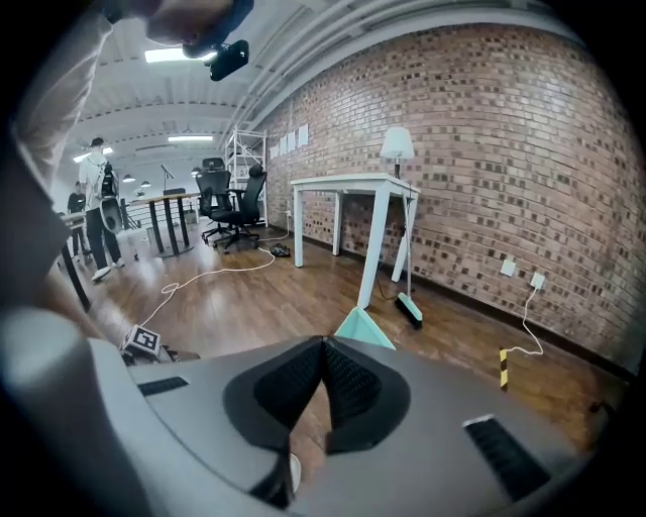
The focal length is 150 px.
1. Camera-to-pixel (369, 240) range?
About 2.4 ft.
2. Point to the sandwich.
Not in this picture.
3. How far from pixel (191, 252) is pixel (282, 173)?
About 5.8 ft.
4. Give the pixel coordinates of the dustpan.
(362, 327)
